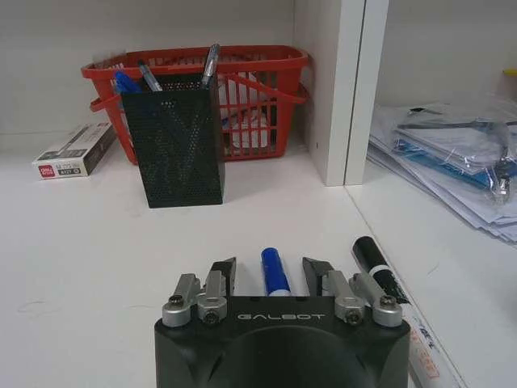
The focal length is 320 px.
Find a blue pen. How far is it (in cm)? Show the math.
Pixel: (275, 272)
Opposite edges: (263, 273), (284, 270)
Span in the image = √((284 - 263)² + (273 - 270)²) = 21 px
True span ≈ 1.3 cm
Distance = focal length · true span / span in the image = 320 · 1.3 / 21 = 19.8 cm
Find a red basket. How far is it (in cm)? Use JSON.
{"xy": [242, 90], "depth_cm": 33.2}
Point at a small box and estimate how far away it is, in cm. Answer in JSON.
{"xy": [74, 151], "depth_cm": 37.7}
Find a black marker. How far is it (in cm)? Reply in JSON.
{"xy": [377, 268], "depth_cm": 20.3}
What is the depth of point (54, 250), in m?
0.256
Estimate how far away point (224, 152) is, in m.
0.363
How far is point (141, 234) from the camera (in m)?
0.268
